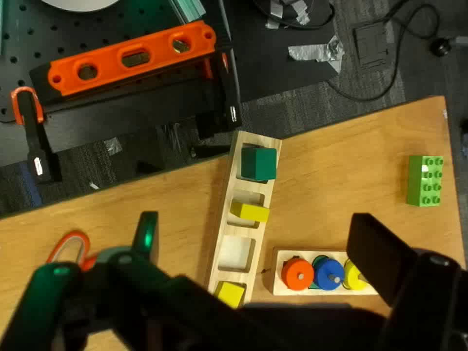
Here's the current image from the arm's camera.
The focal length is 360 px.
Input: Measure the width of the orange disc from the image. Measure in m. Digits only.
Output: 0.037
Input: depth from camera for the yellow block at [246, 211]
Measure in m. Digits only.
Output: 0.377
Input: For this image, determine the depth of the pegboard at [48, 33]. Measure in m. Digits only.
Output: 0.423
